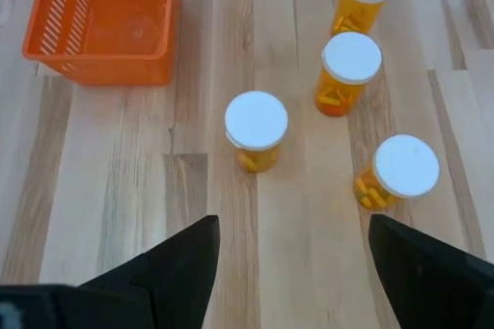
Query: Suppose the wrist-camera picture is spun 180 degrees. Of the round white cap at [405, 163] or the stray bottle at [351, 51], which ends up closer to the image's bottom?
Result: The stray bottle
Query: To move the round white cap at [405, 163] farther from the frame's centre, would a left or right pan of the camera help?
Result: Left
